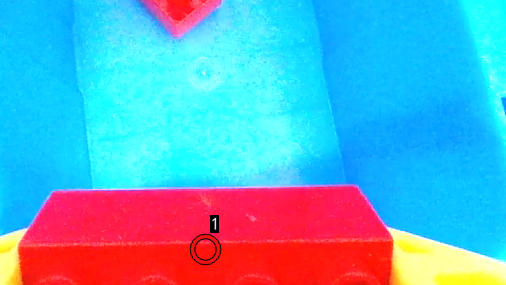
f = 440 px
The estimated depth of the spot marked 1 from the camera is 0.07 m.
